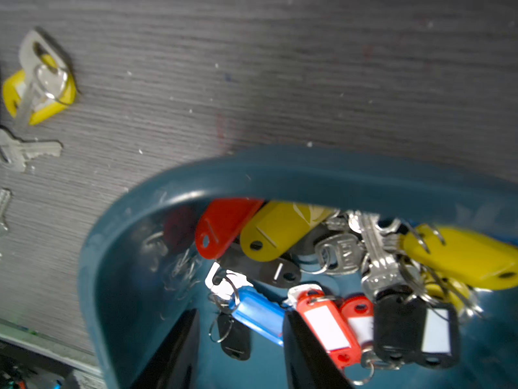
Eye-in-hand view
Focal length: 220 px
For the fingers to point straight at the black-tagged key at (237, 342), how much horizontal and vertical travel is needed, in mm?

Left by 6 millimetres, down by 51 millimetres.

In 3D, how far are the fingertips from the yellow key at (475, 260), in mm?

~92 millimetres.

Do we move right or left to line up with the red-tagged key at (317, 310)?

Right.

How far must you still advance to be level with the black-tagged key at (237, 342), in mm?

~22 millimetres.

